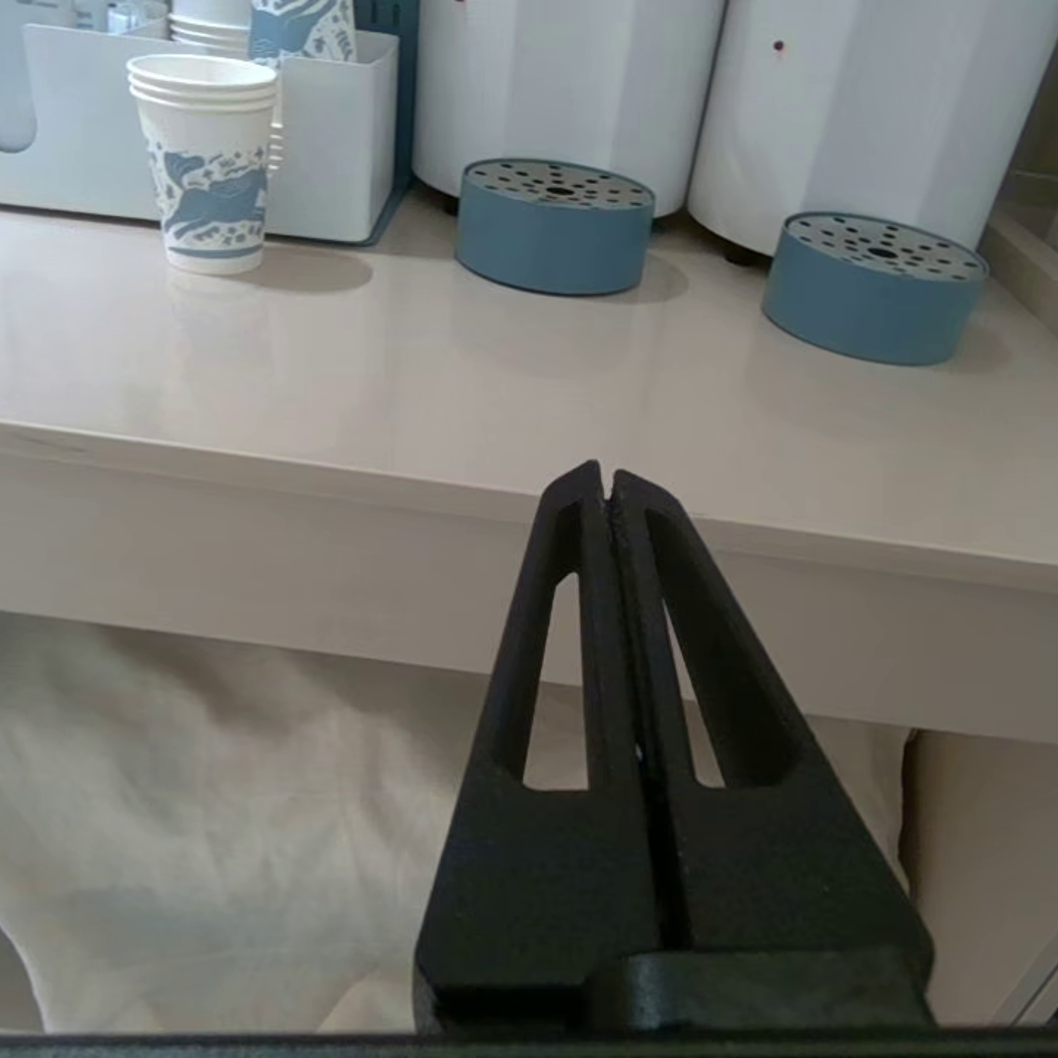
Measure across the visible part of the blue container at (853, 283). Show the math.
Real size ≈ 11.2 cm
Edge pixels: (773, 261), (968, 315)
Size in the image = sqrt((968 - 773)^2 + (315 - 261)^2) = 202 px
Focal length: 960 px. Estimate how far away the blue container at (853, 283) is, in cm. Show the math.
Depth = focal length * real size / size in the image = 960 * 11.2 / 202 = 53.2 cm
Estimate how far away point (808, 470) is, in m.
0.422
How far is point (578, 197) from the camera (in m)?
0.581
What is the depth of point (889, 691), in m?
0.427
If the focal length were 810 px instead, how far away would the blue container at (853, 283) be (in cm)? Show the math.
Depth = focal length * real size / size in the image = 810 * 11.2 / 202 = 44.9 cm
